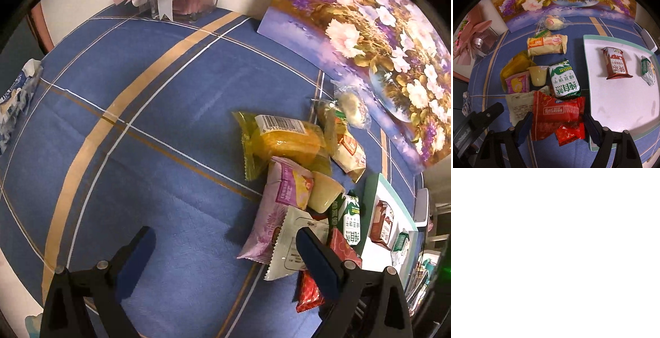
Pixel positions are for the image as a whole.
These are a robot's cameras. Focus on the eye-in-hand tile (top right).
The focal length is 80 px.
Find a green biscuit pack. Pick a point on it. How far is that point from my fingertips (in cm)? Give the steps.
Where the fingertips would meet: at (558, 112), depth ≈ 12.9 cm
Green biscuit pack: at (564, 82), depth ≈ 12.7 cm
Ahead = object depth - fingertip depth = 12.7 - 12.9 = -0.2 cm
Right of the fingertips ≈ 1.0 cm
Down from the fingertips ≈ -5.0 cm
Total distance = √(ahead² + right² + down²) = √((-0.2)² + 1.0² + (-5.0)²) = 5.1 cm
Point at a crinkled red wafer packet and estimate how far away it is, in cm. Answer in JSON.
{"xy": [556, 113], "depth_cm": 9.7}
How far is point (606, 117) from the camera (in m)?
0.13
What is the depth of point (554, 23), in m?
0.15
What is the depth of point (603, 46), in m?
0.15
